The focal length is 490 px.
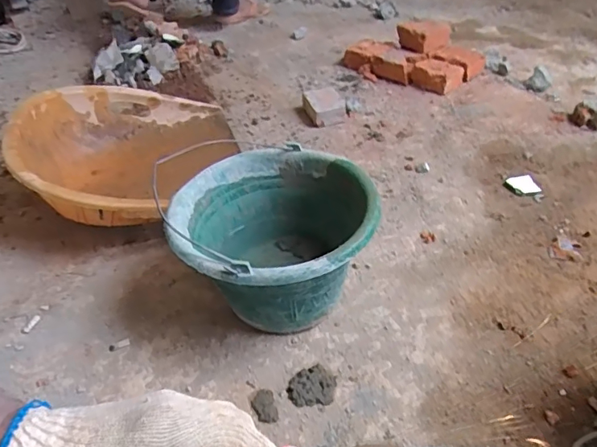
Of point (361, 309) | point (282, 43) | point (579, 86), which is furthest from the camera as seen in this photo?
point (282, 43)

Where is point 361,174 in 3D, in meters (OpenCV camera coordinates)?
(0.081, -0.064, 0.629)

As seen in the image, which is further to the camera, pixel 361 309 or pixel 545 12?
pixel 545 12

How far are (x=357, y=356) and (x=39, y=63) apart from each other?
1.18 meters

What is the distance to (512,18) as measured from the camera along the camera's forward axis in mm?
1390

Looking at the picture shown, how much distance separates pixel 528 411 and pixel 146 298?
527mm

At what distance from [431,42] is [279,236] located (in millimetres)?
683

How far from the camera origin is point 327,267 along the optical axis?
20.78 inches

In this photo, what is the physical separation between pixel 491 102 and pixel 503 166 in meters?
0.23

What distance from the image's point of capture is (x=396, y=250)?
30.44 inches

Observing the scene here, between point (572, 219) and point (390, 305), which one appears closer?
point (390, 305)

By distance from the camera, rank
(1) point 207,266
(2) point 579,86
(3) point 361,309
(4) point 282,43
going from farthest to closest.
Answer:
(4) point 282,43 → (2) point 579,86 → (3) point 361,309 → (1) point 207,266

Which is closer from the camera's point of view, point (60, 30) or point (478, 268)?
point (478, 268)

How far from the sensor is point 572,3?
1432 millimetres

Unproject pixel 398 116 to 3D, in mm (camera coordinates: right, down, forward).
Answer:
(213, -229, 1043)

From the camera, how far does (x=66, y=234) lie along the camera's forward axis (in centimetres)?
82.1

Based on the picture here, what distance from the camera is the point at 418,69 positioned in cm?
113.0

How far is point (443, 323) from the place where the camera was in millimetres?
670

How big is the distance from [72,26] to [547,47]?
4.309ft

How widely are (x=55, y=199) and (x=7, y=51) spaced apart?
0.90 metres

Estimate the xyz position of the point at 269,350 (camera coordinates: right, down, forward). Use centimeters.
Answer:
(-3.8, 16.9, 65.0)

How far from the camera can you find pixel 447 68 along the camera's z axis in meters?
1.10

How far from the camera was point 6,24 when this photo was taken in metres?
1.39
